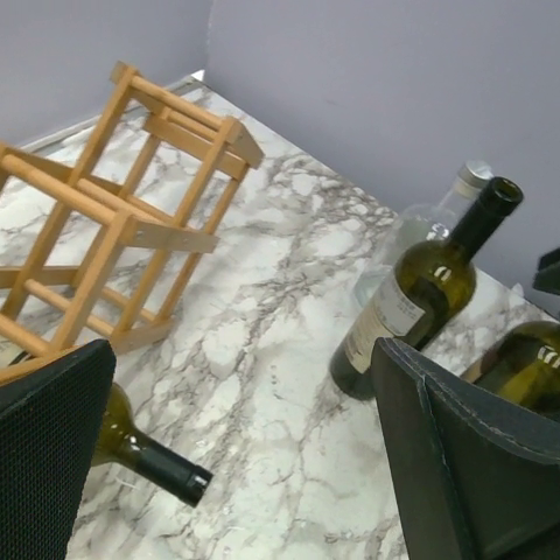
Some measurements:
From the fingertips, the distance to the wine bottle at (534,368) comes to 35.7 centimetres.
